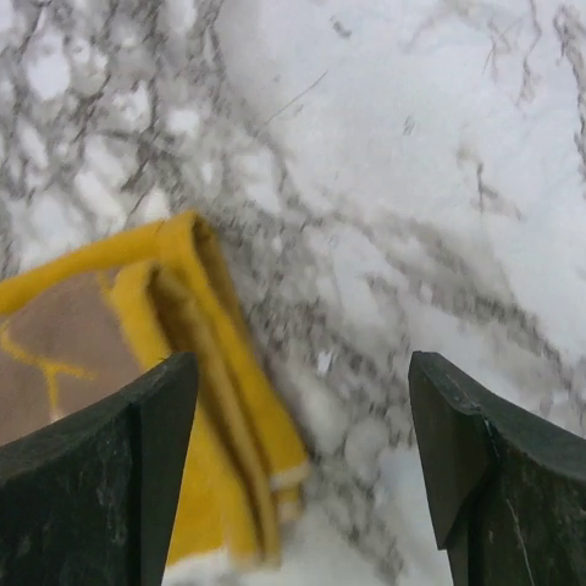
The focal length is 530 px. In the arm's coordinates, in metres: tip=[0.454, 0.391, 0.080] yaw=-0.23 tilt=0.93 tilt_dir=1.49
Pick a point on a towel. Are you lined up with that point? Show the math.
Towel: at (34, 348)
Spot straight below the gripper: (337, 350)
Error right in the picture ≈ -0.106 m
Error up in the picture ≈ 0.002 m
Picture right, in the arm's axes = (cos(yaw), sin(yaw)) = (cos(-0.23), sin(-0.23)) = (0.974, -0.228)
Picture up, in the arm's axes = (-sin(yaw), cos(yaw)) = (0.228, 0.974)
Move = error right × picture right + error up × picture up = -0.106 × (0.974, -0.228) + 0.002 × (0.228, 0.974) = (-0.103, 0.026) m
New position = tip + move = (0.454, 0.391) + (-0.103, 0.026) = (0.351, 0.417) m
Length of the move = √((-0.103)² + 0.026²) = 0.106 m
Lined up (within 0.02 m)? 0.106 ≥ 0.02, so no
